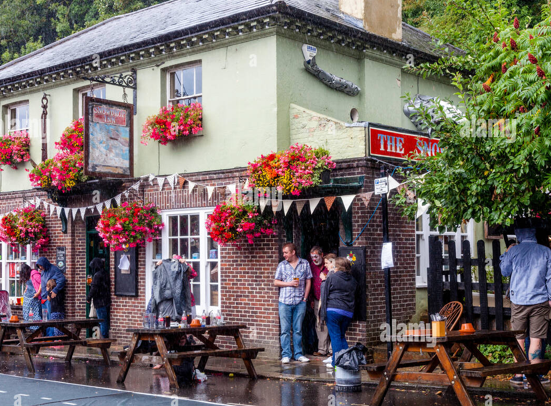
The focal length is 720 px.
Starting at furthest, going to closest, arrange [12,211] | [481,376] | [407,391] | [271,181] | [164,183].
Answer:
[12,211] → [164,183] → [271,181] → [407,391] → [481,376]

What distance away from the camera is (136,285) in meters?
15.6

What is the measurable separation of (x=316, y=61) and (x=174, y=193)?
3959 millimetres

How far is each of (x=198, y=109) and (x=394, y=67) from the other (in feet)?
15.1

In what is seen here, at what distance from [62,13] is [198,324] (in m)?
26.9

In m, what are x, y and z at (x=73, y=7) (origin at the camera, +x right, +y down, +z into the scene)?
(-9.51, -9.19, 34.01)

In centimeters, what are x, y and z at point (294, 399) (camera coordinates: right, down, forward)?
(24, 254, 932)

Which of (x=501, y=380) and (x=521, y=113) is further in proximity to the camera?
(x=501, y=380)

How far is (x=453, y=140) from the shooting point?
9.65 m

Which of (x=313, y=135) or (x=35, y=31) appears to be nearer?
(x=313, y=135)

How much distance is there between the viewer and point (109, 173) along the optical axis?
15.1 metres

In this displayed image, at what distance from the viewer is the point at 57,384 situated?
35.2 feet

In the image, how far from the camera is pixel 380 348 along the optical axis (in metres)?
12.6

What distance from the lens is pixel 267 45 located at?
44.7ft

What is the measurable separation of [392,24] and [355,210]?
5.37 metres

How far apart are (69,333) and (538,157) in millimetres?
8693

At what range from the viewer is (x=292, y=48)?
545 inches

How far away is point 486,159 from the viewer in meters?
9.61

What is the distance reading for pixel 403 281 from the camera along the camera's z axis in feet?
45.0

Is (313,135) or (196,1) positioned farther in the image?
(196,1)

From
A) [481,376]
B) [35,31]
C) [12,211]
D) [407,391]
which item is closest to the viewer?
[481,376]

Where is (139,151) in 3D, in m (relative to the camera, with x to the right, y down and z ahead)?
(-2.99, -1.13, 15.90)

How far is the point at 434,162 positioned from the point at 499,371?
3.26 m
